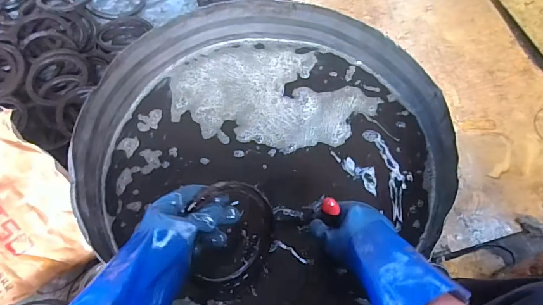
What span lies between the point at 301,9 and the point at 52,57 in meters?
0.638

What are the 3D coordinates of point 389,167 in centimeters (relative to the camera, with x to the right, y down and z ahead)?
(19.9, 2.6, 60.8)

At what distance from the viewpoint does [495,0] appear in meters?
1.177

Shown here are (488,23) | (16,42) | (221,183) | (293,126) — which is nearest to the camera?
(221,183)

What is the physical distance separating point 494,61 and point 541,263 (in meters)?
0.655

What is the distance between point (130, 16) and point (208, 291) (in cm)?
85.5

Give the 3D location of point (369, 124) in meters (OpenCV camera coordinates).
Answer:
(0.173, -0.047, 0.645)

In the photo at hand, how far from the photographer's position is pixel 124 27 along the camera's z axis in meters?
1.037

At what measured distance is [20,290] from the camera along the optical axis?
2.283 ft

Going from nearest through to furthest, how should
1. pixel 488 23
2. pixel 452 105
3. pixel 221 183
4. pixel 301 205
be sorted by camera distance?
pixel 221 183
pixel 301 205
pixel 452 105
pixel 488 23

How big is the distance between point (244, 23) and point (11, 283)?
65.9 cm

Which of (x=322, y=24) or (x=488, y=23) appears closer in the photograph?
(x=322, y=24)

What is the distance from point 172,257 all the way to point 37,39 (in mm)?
813

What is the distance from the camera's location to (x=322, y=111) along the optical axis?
2.162 ft

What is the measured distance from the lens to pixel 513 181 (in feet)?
2.993

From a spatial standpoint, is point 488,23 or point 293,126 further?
point 488,23

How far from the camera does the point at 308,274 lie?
532mm

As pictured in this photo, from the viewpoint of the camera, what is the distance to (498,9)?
45.64 inches

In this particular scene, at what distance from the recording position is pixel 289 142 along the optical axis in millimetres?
628

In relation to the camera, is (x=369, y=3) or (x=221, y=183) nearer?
(x=221, y=183)

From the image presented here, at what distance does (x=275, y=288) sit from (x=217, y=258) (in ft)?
0.320

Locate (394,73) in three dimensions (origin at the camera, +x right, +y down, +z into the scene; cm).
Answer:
(22.3, -14.1, 67.0)

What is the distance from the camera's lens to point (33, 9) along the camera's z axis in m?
0.985
